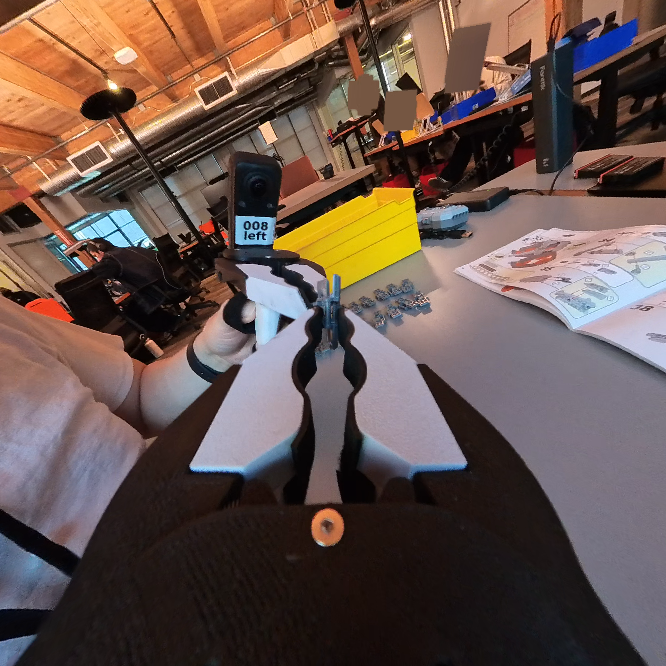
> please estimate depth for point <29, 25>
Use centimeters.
301.8 centimeters
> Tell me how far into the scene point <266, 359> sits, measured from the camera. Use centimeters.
9.7 centimeters
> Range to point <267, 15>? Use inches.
194.8 inches
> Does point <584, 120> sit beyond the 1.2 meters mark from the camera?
yep
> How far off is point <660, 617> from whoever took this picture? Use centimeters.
10.9 centimeters
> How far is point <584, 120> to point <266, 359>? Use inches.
136.5 inches
